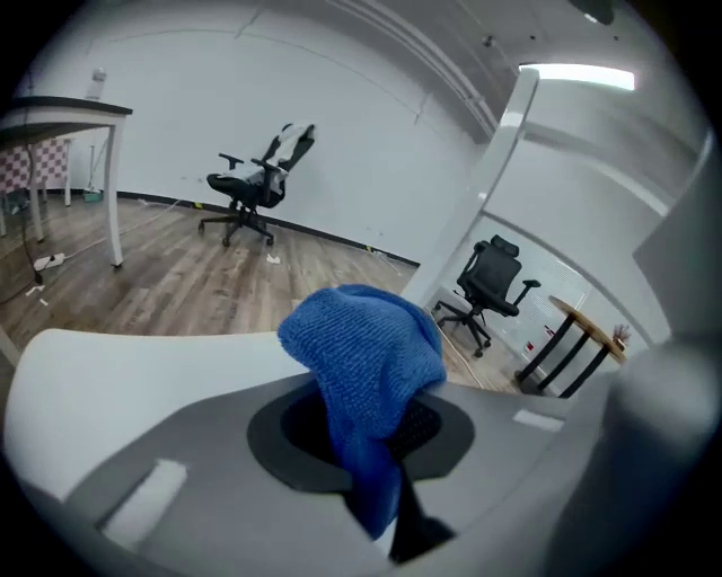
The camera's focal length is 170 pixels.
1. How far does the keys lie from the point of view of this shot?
I can't spot any keys.
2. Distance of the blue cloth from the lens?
6.5 cm
